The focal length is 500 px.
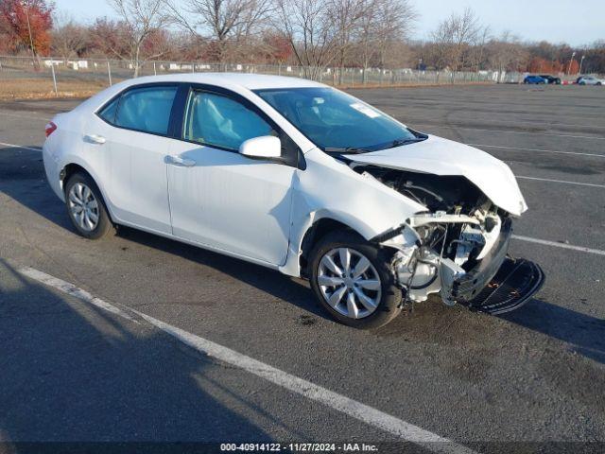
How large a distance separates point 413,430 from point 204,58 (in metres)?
35.0

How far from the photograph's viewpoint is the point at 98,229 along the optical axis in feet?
17.3

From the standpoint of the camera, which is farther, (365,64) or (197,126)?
(365,64)

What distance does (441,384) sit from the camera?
3.09 m

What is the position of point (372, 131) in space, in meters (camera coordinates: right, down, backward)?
(0.62, -0.84, -4.46)

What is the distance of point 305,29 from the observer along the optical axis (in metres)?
40.6

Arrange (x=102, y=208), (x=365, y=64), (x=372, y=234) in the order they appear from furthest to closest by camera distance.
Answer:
(x=365, y=64), (x=102, y=208), (x=372, y=234)

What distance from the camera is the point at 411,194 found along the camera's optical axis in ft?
12.3

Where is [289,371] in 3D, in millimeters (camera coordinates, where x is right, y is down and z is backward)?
(-81, 913, -3193)

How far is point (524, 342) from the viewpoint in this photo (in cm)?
356

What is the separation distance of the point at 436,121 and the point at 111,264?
1563cm

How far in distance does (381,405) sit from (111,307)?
2237 mm

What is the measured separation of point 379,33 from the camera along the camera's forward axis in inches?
1678

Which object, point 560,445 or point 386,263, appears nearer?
point 560,445

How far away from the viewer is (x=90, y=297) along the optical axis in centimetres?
409

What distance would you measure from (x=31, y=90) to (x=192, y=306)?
27508mm

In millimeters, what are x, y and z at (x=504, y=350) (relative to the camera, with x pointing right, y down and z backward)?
(1387, 848, -3465)

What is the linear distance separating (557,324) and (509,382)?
0.96m

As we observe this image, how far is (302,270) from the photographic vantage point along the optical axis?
3.93 meters

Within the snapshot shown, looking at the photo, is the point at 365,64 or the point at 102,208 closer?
the point at 102,208

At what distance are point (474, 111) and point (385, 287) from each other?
22.4 meters

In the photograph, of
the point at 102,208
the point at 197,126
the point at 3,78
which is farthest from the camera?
the point at 3,78

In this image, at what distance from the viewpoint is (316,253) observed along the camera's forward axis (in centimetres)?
376
